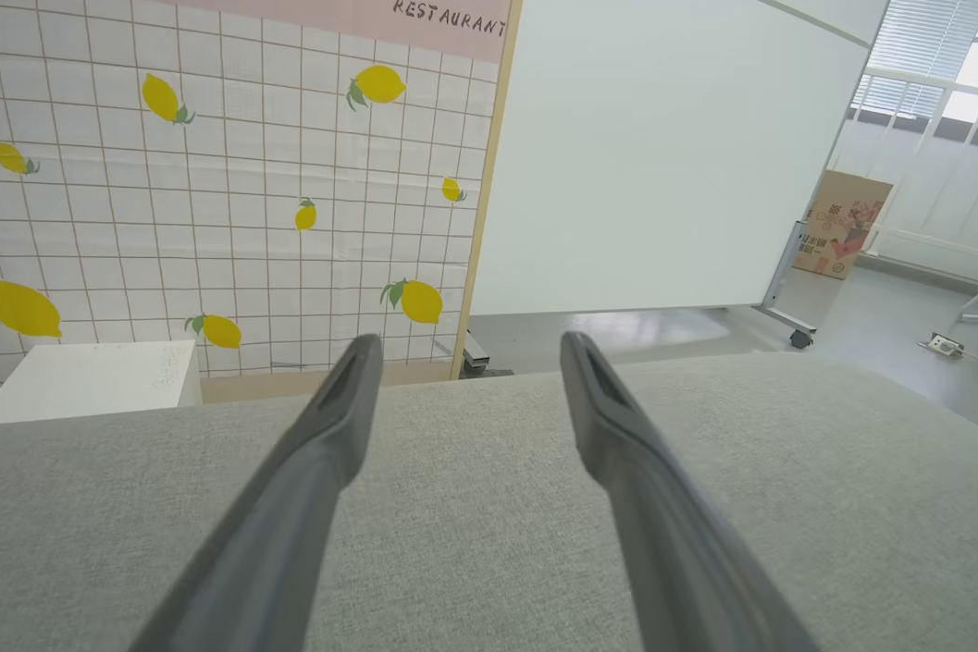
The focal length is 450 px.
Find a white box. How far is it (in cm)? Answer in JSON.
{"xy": [84, 378], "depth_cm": 60.4}
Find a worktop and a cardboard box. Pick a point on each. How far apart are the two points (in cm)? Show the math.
Worktop: at (462, 556), depth ≈ 19.5 cm
Cardboard box: at (842, 223), depth ≈ 203.9 cm
Offset across the image ≈ 189.9 cm
Depth offset = 203.9 − 19.5 = 184.4 cm
Distance = √(offset across the image² + depth offset²) = √(189.9² + 184.4²) = 264.7 cm
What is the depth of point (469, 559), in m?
0.195
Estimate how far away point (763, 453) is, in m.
0.294
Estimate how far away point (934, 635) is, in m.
0.182
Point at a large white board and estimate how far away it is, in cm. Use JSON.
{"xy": [657, 156], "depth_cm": 110.3}
